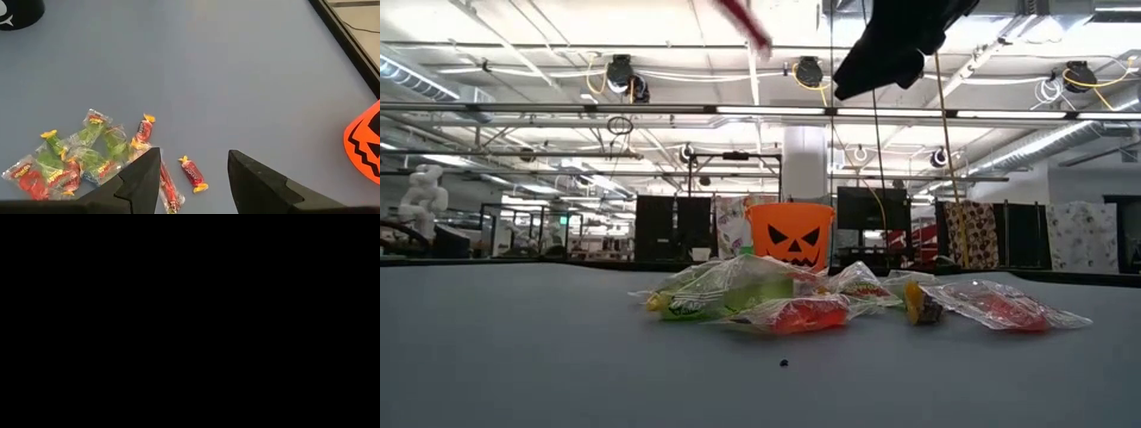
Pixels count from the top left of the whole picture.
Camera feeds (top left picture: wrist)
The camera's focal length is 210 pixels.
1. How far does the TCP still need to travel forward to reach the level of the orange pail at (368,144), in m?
0.159 m.
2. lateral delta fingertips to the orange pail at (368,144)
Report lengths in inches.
Right 9.7 in.
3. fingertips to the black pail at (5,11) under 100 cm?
Yep.
